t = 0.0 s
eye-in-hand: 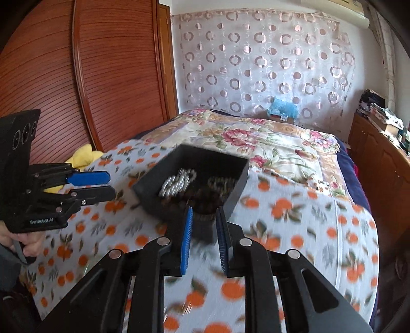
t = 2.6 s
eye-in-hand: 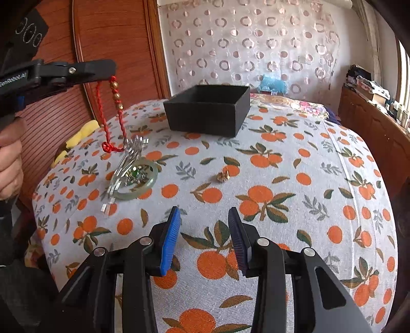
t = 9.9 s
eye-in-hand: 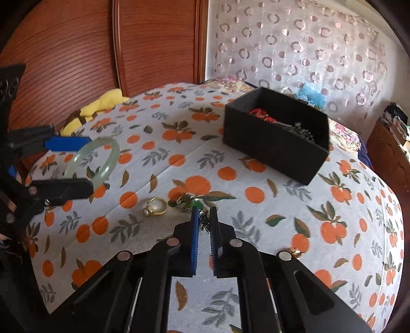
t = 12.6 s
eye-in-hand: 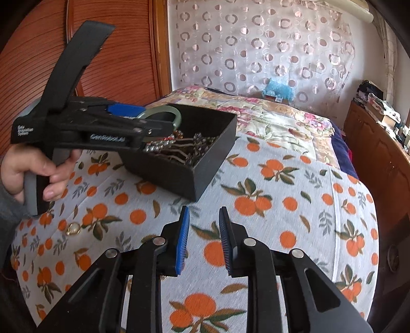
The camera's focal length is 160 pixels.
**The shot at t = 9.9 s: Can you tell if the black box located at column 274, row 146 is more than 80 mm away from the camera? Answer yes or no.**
Yes

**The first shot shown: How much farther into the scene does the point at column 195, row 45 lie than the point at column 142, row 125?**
455 mm

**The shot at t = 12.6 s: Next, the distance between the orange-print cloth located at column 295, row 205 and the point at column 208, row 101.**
1172 mm

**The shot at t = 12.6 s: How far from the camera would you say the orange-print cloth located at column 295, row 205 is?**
169 mm

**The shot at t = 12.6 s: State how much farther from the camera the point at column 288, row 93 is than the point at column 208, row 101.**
317 mm

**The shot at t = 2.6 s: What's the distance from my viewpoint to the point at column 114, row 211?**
164 mm

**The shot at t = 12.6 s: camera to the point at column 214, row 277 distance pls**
121 mm

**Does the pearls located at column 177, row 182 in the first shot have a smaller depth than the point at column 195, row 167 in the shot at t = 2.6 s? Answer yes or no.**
No

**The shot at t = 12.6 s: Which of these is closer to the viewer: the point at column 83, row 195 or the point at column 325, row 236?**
The point at column 325, row 236

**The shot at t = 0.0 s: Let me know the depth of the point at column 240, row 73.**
1630 mm

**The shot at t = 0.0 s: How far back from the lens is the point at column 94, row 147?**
801 mm

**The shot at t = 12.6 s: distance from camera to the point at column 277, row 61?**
1352 mm

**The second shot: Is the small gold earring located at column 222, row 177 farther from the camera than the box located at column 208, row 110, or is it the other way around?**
The box

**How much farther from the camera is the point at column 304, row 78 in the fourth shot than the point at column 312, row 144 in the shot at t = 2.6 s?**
1109 mm

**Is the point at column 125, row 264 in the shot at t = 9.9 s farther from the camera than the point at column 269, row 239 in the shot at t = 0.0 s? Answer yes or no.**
No

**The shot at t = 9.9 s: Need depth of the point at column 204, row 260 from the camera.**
114 mm

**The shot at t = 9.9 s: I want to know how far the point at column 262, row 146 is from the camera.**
171 mm

